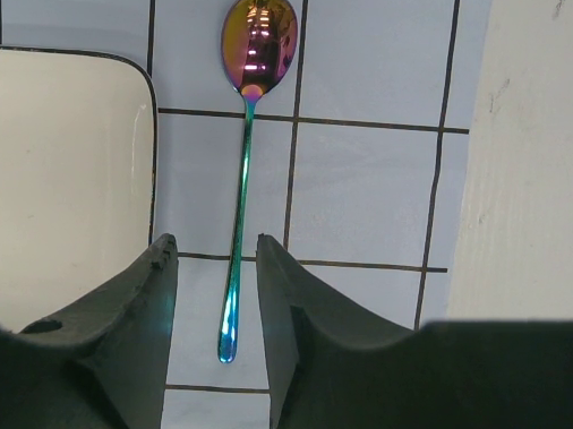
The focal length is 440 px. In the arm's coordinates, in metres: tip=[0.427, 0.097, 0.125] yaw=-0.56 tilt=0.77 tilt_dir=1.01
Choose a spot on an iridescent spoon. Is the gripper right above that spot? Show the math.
Iridescent spoon: at (261, 24)
Going straight down, the gripper lands at: (218, 201)
Offset right in the picture ≈ 0.020 m
Offset up in the picture ≈ 0.092 m
Picture right, in the arm's axes = (cos(yaw), sin(yaw)) = (cos(-0.56), sin(-0.56)) = (0.847, -0.531)
Picture up, in the arm's axes = (-sin(yaw), cos(yaw)) = (0.531, 0.847)
Move = offset right * picture right + offset up * picture up = 0.020 * (0.847, -0.531) + 0.092 * (0.531, 0.847) = (0.066, 0.067) m
New position = tip + move = (0.427, 0.097) + (0.066, 0.067) = (0.493, 0.164) m
Distance to move = sqrt(0.066^2 + 0.067^2) = 0.094 m
Lined up (within 0.02 m)? 0.094 >= 0.02, so no
